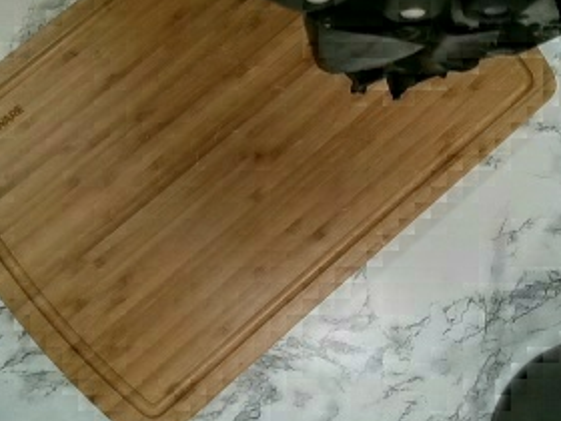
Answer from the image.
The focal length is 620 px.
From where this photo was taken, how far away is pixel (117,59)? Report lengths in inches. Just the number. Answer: 18.4
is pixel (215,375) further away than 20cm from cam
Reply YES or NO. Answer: YES.
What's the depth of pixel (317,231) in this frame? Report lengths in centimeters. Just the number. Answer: 44.4
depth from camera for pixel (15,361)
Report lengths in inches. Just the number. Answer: 17.5
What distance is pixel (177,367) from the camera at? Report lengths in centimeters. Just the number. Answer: 43.5
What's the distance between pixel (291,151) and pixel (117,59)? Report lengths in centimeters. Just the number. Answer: 15.1
